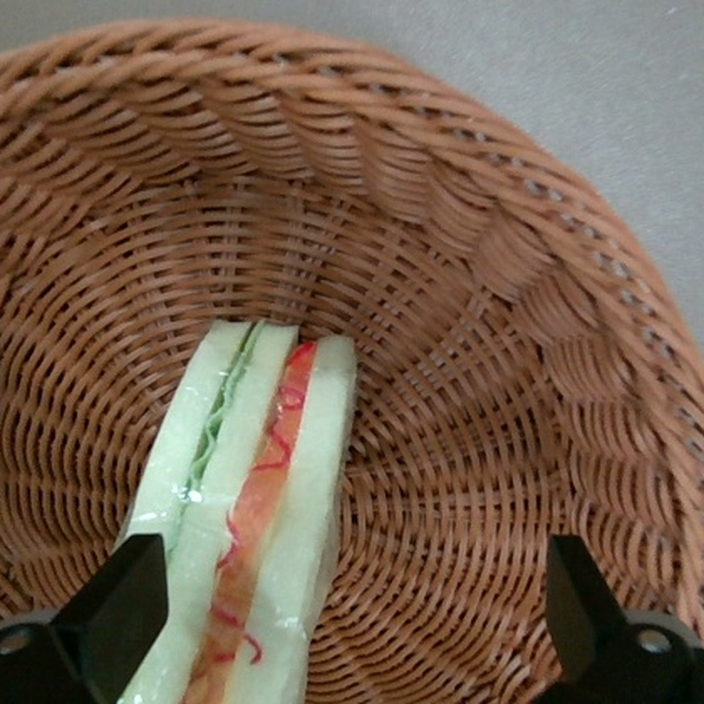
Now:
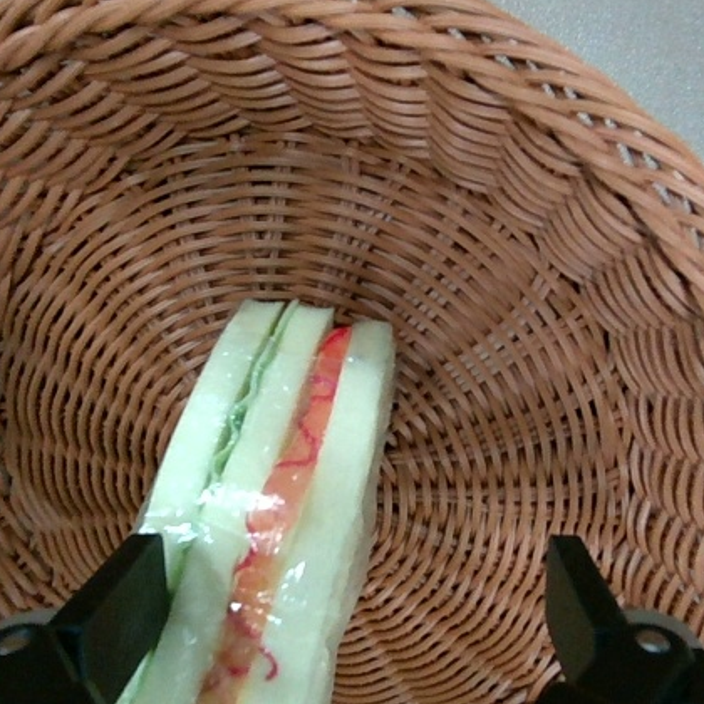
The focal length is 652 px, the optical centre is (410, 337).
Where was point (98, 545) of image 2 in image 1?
[75, 572]
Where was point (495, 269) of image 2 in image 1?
[432, 292]
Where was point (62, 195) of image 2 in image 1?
[29, 242]
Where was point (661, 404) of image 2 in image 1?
[589, 409]
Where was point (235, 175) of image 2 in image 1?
[190, 217]
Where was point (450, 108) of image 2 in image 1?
[377, 152]
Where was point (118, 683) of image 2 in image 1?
on the gripper
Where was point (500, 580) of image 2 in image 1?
[457, 582]
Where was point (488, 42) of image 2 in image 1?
[404, 95]
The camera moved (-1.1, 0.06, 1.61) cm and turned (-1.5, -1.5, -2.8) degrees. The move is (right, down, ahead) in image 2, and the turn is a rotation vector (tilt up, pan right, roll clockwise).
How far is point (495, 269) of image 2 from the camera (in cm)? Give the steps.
In image 1: (432, 292)
Lens distortion: small
With the camera's turn undone = (432, 292) rotated by (1.5, 1.5, 2.8) degrees = (452, 276)
Shift in x = 452 - 495 = -43 px
Pixels from centre = 452 - 410 = 42 px
Depth = (focal length * move right - pixels from centre * move ahead) / shift = (652 * (-1.1) - 42 * 1.61) / (-43) = (-717.2 - 67.62) / (-43) = -784.82 / (-43) = 18.3 cm
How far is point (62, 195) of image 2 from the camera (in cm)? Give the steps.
In image 1: (29, 242)
Lens distortion: small
With the camera's turn undone = (29, 242) rotated by (1.5, 1.5, 2.8) degrees = (55, 208)
Shift in y = 208 - 195 = 13 px
Pixels from centre = 208 - 337 = -129 px
Depth = (focal length * move down - pixels from centre * move ahead) / shift = (652 * 0.06 - (-129) * 1.61) / 13 = (39.12 - (-207.69)) / 13 = 246.81 / 13 = 19.0 cm
